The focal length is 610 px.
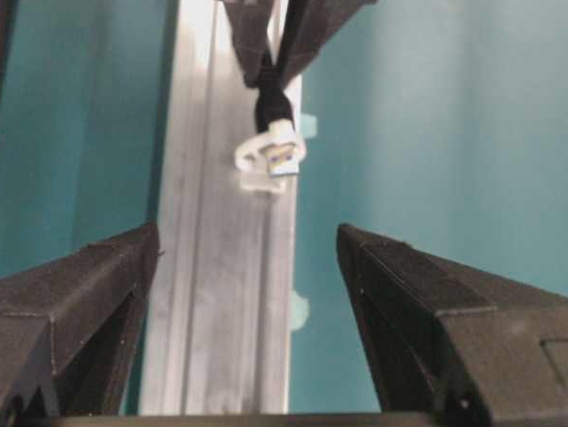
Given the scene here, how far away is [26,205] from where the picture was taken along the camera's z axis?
28.2 cm

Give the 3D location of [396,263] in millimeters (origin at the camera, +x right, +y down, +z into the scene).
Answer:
(20, 9, 110)

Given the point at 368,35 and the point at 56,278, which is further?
the point at 368,35

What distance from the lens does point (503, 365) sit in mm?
73

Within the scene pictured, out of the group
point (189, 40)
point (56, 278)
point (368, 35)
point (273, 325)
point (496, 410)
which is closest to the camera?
point (496, 410)

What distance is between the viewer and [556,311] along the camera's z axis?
83 millimetres

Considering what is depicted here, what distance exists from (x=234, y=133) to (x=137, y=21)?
0.294 ft

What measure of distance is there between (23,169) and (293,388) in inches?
6.40

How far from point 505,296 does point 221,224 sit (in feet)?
0.613

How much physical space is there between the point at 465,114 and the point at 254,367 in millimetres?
166

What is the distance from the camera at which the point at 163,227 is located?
262 millimetres

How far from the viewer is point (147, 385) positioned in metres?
0.246

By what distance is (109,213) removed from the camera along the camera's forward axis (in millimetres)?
284

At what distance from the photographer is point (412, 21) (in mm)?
324

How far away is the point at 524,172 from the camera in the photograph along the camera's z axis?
307 mm

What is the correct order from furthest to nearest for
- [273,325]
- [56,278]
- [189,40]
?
[189,40] > [273,325] > [56,278]

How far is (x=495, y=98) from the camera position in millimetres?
316

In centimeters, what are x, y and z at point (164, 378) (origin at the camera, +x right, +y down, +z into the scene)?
(-4.8, 6.7, 24.7)

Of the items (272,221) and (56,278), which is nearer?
(56,278)

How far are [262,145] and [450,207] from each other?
0.111m

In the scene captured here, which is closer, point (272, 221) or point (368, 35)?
point (272, 221)

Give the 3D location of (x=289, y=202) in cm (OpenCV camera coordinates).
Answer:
(0.2, -0.5, 27.3)

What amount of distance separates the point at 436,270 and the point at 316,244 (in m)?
0.187
